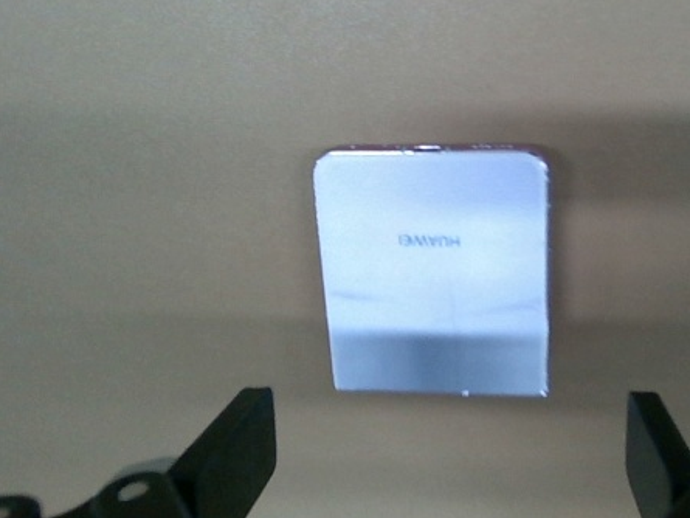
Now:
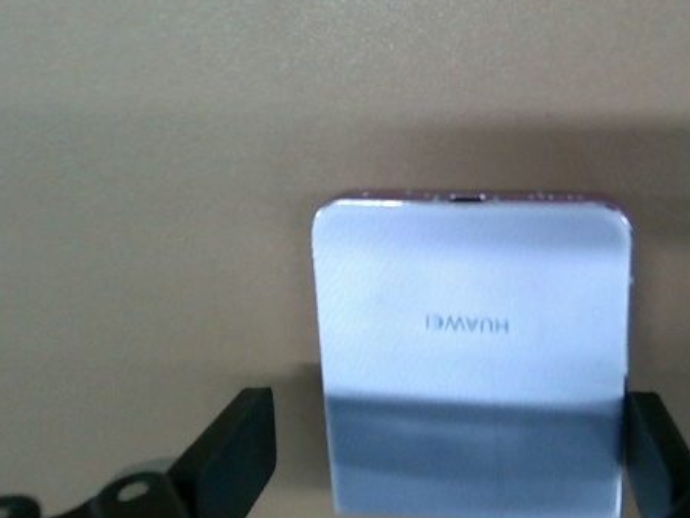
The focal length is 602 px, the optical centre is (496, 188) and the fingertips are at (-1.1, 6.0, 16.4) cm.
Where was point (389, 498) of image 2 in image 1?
[377, 379]
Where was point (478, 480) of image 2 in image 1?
[441, 362]
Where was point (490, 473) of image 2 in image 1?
[450, 355]
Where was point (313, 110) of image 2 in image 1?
[312, 85]
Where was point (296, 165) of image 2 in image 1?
[300, 127]
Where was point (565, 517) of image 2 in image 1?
[507, 386]
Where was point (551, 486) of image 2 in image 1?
[495, 364]
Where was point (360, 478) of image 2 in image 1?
[354, 365]
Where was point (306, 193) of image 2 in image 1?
[307, 149]
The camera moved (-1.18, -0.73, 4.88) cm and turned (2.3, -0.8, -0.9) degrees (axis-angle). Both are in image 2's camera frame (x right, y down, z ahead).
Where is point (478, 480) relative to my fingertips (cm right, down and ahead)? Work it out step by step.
Same point in image 1: (441, 362)
Lens distortion: small
With the camera's turn undone = (441, 362) rotated by (-2.3, 0.8, 0.9) degrees = (446, 387)
Parallax in y = 387 - 480 = -93 px
Pixels from centre = 387 - 188 = 199 px
Depth = (focal length * move down - pixels from centre * move ahead) / parallax = (602 * (-0.73) - 199 * 4.88) / (-93) = (-439.46 - 971.12) / (-93) = -1410.58 / (-93) = 15.2 cm
Right of the camera = (x - centre x) * depth / focal length = (478 - 496) * 15.2 / 602 = -0.5 cm
Down from the camera = (y - centre y) * depth / focal length = (480 - 188) * 15.2 / 602 = 7.4 cm
Offset = (right, down, depth) - fingertips = (-0.5, 7.4, 15.2) - (-1.1, 6.0, 16.4) = (0.6, 1.4, -1.2) cm
If I closed now, would that point be between the fingertips? maybe
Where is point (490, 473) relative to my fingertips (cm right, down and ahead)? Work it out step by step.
Same point in image 1: (450, 355)
Lens distortion: small
With the camera's turn undone = (450, 355) rotated by (-2.3, 0.8, 0.9) degrees = (455, 380)
Parallax in y = 380 - 473 = -93 px
Pixels from centre = 380 - 188 = 192 px
Depth = (focal length * move down - pixels from centre * move ahead) / parallax = (602 * (-0.73) - 192 * 4.88) / (-93) = (-439.46 - 936.96) / (-93) = -1376.42 / (-93) = 14.8 cm
Right of the camera = (x - centre x) * depth / focal length = (490 - 496) * 14.8 / 602 = -0.1 cm
Down from the camera = (y - centre y) * depth / focal length = (473 - 188) * 14.8 / 602 = 7.0 cm
Offset = (right, down, depth) - fingertips = (-0.1, 7.0, 14.8) - (-1.1, 6.0, 16.4) = (1.0, 1.0, -1.6) cm
If I closed now, would that point be between the fingertips? yes
